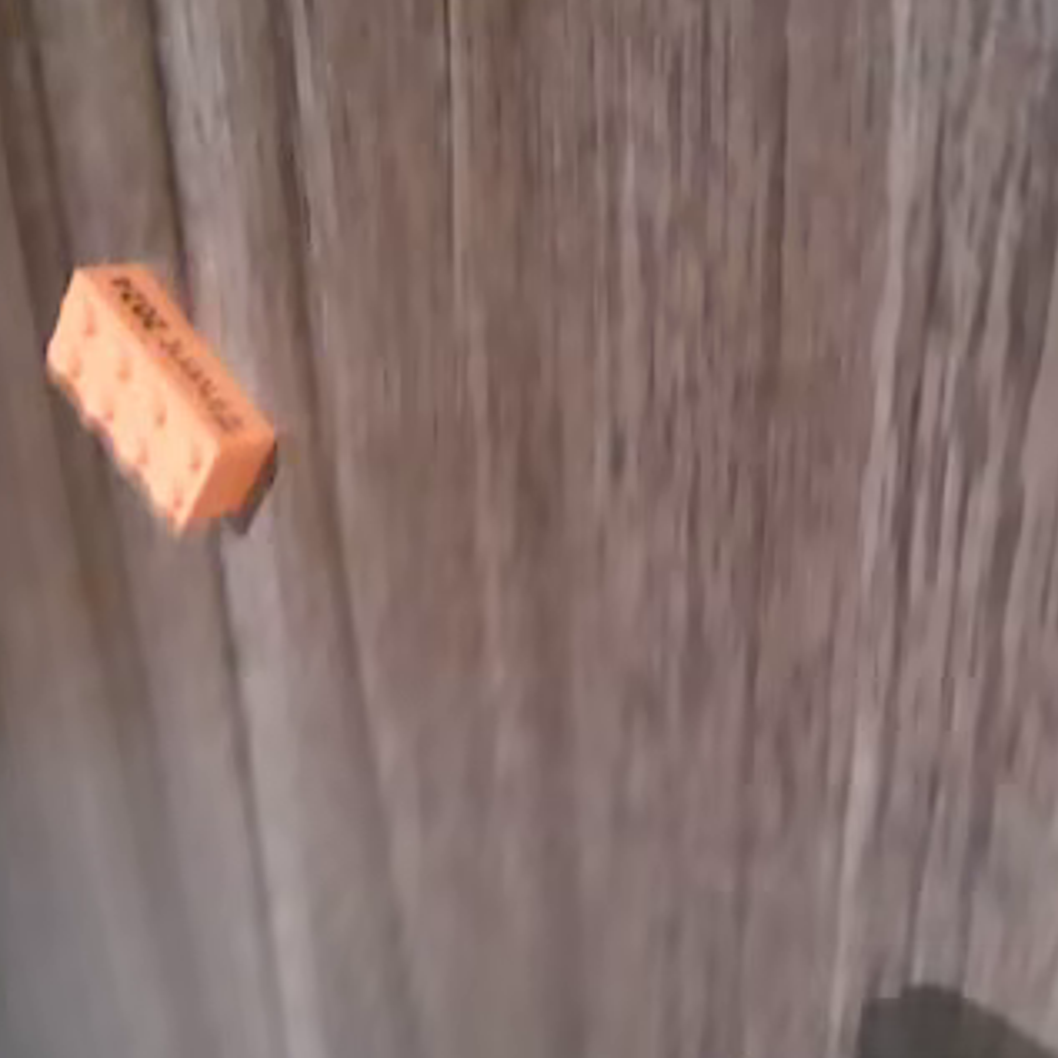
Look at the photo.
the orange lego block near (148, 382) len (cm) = 4
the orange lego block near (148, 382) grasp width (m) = 0.02
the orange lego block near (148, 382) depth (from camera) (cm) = 17
